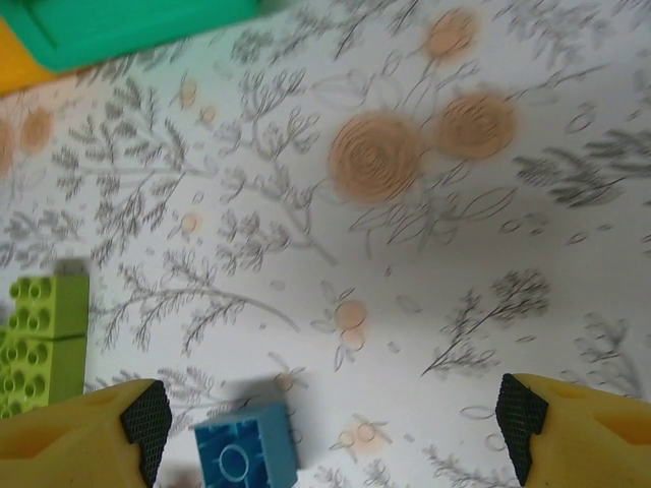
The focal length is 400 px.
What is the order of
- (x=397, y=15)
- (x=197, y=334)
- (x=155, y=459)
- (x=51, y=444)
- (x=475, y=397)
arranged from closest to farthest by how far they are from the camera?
1. (x=51, y=444)
2. (x=155, y=459)
3. (x=475, y=397)
4. (x=397, y=15)
5. (x=197, y=334)

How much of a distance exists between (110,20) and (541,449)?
222 millimetres

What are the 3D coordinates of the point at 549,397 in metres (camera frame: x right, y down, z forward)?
(0.043, 0.030, 0.076)

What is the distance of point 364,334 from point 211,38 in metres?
0.165

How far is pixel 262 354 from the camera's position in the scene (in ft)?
0.578

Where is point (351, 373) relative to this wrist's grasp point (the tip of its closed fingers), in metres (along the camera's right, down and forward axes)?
(0.008, 0.017, 0.067)

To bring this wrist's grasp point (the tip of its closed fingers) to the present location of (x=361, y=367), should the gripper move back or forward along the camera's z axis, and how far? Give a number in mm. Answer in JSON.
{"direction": "forward", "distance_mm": 66}

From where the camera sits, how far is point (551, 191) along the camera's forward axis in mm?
139

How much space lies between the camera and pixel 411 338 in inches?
6.02

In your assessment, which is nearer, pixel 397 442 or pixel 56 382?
pixel 397 442

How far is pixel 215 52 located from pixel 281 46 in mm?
38

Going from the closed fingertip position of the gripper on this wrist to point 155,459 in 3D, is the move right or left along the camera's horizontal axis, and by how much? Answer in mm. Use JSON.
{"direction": "left", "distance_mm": 40}

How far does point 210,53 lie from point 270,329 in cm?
14.1

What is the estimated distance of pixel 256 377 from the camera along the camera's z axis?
176 mm

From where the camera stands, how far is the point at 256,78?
0.618ft

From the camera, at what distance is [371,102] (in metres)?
0.166

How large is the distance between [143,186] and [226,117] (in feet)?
0.196

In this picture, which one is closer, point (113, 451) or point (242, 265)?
point (113, 451)

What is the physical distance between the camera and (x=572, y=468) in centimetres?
6.8

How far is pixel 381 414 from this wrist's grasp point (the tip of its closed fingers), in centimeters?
7.2

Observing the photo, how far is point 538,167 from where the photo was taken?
14.1 centimetres

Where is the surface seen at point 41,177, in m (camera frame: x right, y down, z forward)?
(-0.177, -0.041, 0.242)

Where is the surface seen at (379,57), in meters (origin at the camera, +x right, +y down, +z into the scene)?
(0.022, -0.078, 0.166)

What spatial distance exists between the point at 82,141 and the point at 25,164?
52 mm

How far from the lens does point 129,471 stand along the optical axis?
0.253 ft

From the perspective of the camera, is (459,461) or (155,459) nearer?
(155,459)

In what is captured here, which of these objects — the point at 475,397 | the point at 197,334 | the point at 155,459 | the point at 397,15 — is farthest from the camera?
the point at 197,334
